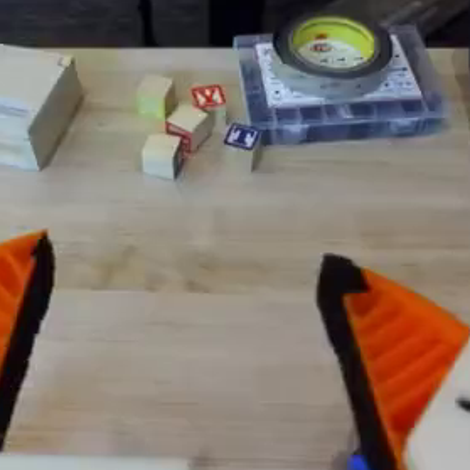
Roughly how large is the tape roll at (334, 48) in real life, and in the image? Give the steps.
Actual size ≈ 10.8 cm
Edge pixels: (274, 44), (388, 64)
Size in the image = √((388 - 274)² + (64 - 44)²) = 116 px
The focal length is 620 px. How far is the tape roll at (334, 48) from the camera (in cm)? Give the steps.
Distance = focal length × actual size / size in the image = 620 × 10.8 / 116 = 57.7 cm
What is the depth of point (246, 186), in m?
0.569
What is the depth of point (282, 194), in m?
0.562
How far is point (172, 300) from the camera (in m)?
0.501
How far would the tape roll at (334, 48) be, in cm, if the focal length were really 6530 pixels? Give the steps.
Distance = focal length × actual size / size in the image = 6530 × 10.8 / 116 = 608.0 cm
